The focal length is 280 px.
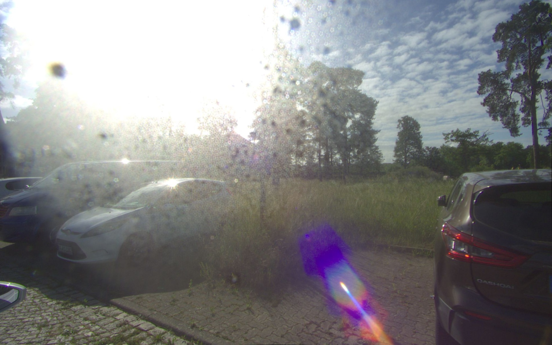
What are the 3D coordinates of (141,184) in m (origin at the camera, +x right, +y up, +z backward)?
(-3.11, -0.14, -6.51)

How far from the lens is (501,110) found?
37.7 metres

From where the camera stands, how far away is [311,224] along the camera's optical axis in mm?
5976

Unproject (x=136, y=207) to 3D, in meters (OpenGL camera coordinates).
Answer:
(-2.61, -0.53, -5.27)

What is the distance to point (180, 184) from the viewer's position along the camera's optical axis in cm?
610

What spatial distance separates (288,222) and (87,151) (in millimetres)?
42613

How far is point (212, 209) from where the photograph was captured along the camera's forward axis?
6669 millimetres

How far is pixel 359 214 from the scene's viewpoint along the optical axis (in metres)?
7.12

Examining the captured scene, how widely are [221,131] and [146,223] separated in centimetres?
6025

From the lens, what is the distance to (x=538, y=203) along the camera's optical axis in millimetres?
2026

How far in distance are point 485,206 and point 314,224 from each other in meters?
3.83

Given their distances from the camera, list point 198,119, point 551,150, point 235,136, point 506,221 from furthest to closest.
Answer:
point 198,119
point 235,136
point 551,150
point 506,221

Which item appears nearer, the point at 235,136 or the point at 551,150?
the point at 551,150

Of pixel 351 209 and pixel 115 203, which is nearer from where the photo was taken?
pixel 115 203

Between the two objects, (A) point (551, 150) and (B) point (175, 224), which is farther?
(A) point (551, 150)

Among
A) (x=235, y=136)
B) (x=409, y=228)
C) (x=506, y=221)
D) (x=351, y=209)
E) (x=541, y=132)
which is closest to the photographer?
(x=506, y=221)

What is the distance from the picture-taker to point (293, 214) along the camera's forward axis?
537 centimetres

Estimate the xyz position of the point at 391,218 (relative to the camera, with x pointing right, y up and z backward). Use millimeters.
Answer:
(2881, -988, -7080)

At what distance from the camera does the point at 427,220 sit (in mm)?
6796

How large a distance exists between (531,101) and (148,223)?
47.5 metres

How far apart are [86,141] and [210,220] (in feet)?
133

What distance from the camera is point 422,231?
243 inches

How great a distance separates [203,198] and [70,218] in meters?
2.51
